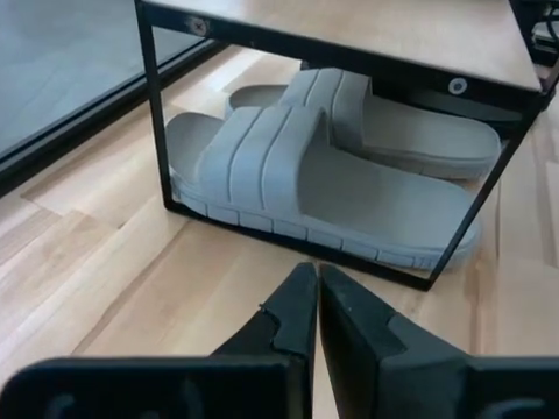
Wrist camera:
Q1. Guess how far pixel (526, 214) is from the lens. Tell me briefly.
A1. The depth of pixel (526, 214) is 12.6 inches.

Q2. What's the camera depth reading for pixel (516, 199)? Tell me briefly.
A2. Relative to the camera, pixel (516, 199) sits at a depth of 13.2 inches.

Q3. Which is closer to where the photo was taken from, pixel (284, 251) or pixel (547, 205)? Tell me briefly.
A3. In the comparison between pixel (284, 251) and pixel (547, 205), the closer to the camera is pixel (284, 251).

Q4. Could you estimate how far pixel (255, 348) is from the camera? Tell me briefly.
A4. The camera sees pixel (255, 348) at a depth of 2.4 inches.

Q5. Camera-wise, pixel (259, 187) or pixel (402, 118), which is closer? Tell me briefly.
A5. Of pixel (259, 187) and pixel (402, 118), the lower depth value goes to pixel (259, 187).

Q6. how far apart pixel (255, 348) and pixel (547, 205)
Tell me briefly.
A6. Between pixel (255, 348) and pixel (547, 205), the distance is 14.4 inches.

